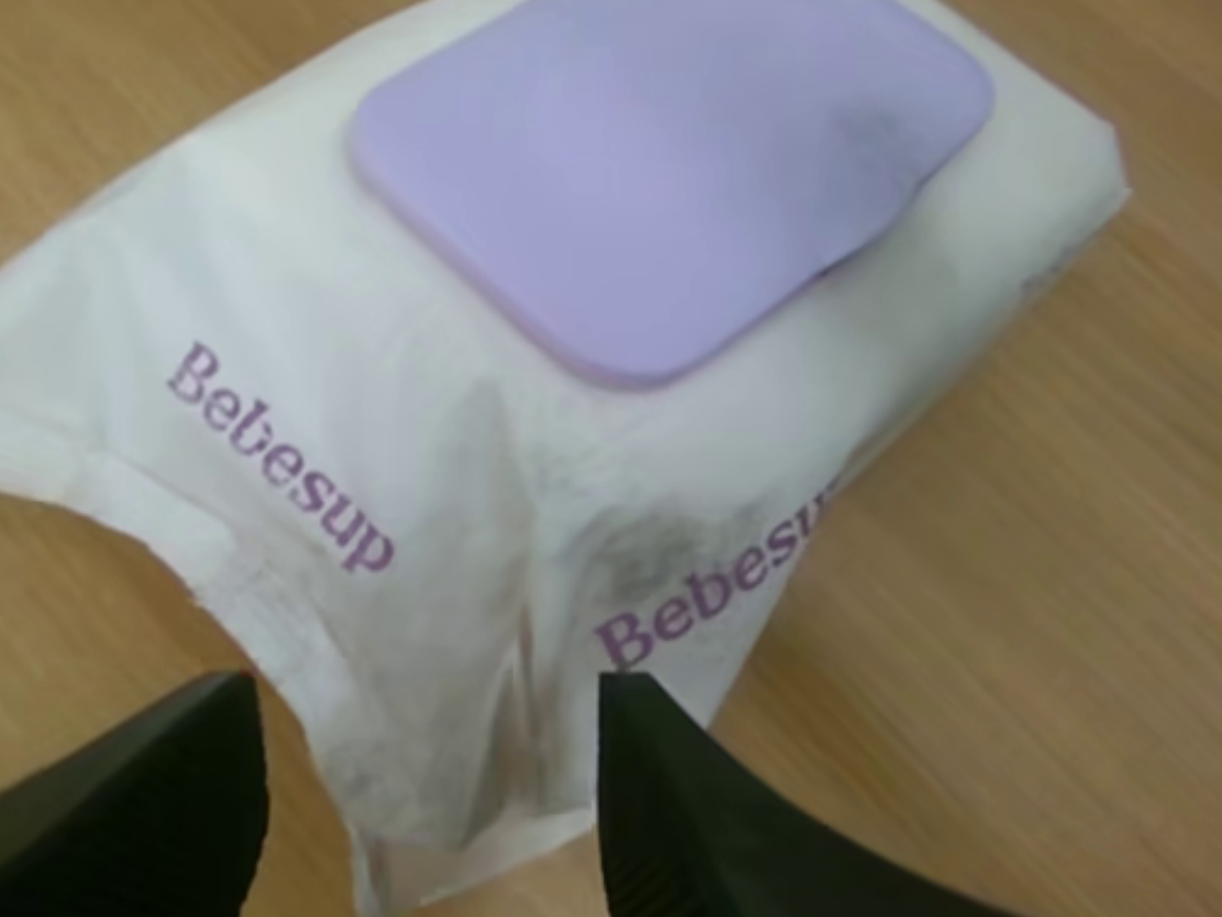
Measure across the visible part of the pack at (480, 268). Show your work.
True span ≈ 11.2 cm
Endpoints: (288, 74), (788, 580)
Span in pixels = sqrt((788 - 288)^2 + (580 - 74)^2) = 711 px
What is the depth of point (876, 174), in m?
0.156
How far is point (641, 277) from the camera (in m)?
0.136
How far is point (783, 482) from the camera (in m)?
0.139
